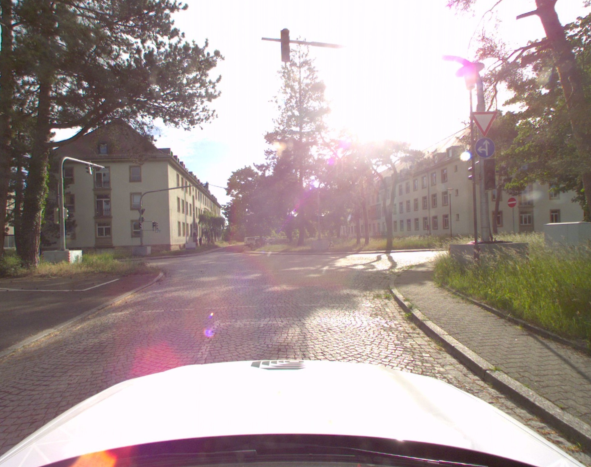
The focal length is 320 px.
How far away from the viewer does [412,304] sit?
6.90m

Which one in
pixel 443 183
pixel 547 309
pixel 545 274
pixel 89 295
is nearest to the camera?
pixel 547 309

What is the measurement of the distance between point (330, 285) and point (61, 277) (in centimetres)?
1100

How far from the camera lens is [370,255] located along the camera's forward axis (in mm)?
24471

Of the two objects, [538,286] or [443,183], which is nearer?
[538,286]

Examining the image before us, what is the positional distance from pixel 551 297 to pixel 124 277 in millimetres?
12968

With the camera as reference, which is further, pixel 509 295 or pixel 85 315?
pixel 85 315

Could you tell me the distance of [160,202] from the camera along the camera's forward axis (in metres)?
40.4

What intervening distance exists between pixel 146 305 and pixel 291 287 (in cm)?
414

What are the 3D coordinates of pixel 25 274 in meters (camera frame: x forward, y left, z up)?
(12.80, 11.37, -1.69)

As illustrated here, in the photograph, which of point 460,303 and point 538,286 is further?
point 460,303

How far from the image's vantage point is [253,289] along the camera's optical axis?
30.6 feet

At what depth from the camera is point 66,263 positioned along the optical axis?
1618 centimetres

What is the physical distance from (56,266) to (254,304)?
13.1 meters

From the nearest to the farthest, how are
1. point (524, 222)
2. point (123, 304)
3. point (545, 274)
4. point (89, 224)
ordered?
1. point (545, 274)
2. point (123, 304)
3. point (89, 224)
4. point (524, 222)

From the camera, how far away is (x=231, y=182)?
166ft

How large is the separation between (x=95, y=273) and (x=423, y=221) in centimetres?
5390

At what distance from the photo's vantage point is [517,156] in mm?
21503

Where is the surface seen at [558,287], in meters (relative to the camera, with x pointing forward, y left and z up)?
(5.39, -4.08, -0.85)

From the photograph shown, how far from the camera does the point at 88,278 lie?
12309 mm

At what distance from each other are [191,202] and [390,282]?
164ft

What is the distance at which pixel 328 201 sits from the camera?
34.1 meters

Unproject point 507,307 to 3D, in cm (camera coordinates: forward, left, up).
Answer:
(585, -361, -126)
